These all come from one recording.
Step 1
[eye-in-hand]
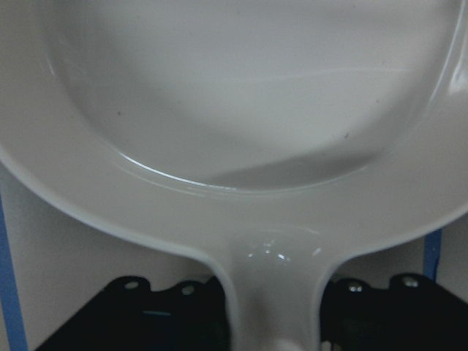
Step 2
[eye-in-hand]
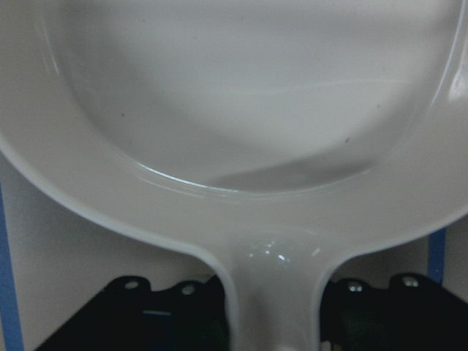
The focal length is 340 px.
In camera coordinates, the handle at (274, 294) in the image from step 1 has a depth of 13.0 cm.
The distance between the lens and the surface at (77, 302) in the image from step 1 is 18.9 cm.
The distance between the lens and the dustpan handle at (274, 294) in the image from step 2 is 12.6 cm.
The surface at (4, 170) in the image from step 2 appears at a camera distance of 17.4 cm.
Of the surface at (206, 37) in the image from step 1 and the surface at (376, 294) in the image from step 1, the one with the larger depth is the surface at (206, 37) in the image from step 1.
